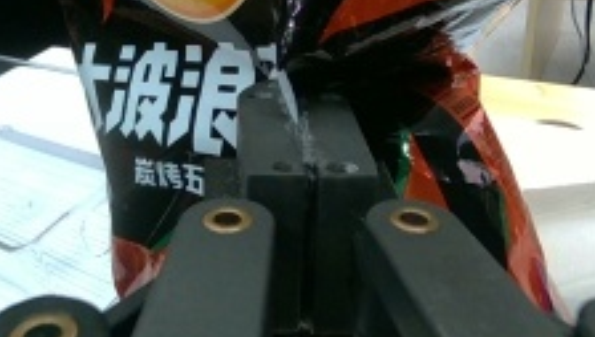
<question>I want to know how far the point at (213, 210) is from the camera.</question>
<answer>78 millimeters</answer>
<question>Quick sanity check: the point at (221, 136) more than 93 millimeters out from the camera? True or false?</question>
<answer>true</answer>
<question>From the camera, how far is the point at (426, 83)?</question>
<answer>111 millimeters</answer>
